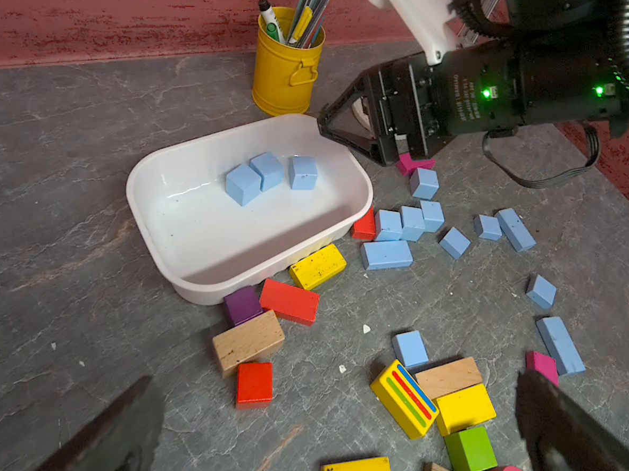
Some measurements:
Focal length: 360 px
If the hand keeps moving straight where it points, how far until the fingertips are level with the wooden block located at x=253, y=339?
Approx. 0.172 m
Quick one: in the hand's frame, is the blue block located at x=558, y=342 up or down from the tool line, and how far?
Down: 0.262 m
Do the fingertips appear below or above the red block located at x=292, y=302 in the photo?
Below
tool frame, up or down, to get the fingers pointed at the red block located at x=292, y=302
Down
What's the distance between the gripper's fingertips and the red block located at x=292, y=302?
Approx. 0.289 m
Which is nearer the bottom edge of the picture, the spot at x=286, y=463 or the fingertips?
The spot at x=286, y=463
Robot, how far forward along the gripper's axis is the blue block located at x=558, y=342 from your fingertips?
Approx. 0.244 m
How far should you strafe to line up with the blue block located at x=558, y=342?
Right: 0.264 m
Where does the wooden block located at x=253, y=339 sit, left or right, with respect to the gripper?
Left
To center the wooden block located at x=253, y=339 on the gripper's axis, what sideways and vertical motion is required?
Left: 0.079 m, down: 0.177 m
